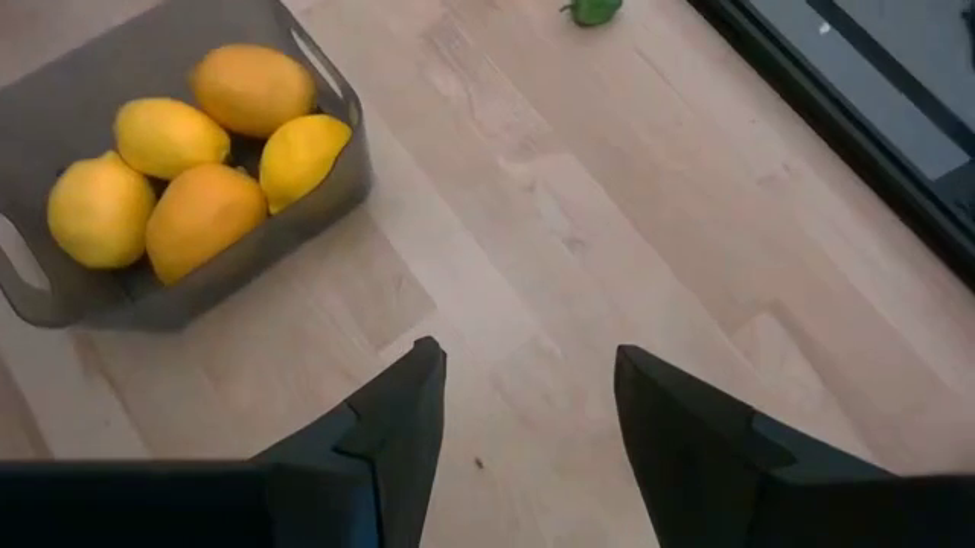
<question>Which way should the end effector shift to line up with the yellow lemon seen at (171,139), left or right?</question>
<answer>Left</answer>
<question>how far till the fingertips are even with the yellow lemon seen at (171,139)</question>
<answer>About 20.2 cm</answer>
